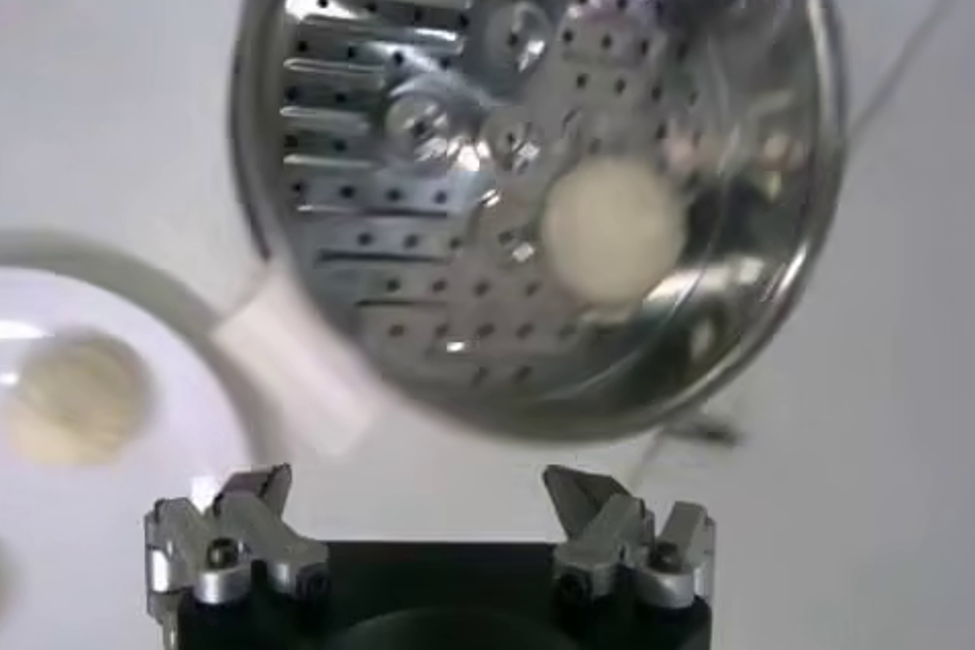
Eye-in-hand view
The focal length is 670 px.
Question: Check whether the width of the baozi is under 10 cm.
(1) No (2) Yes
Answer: (2)

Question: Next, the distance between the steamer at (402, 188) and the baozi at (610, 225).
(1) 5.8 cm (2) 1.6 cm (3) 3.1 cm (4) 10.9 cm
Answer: (4)

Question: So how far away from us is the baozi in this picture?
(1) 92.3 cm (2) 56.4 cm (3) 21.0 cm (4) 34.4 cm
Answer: (4)

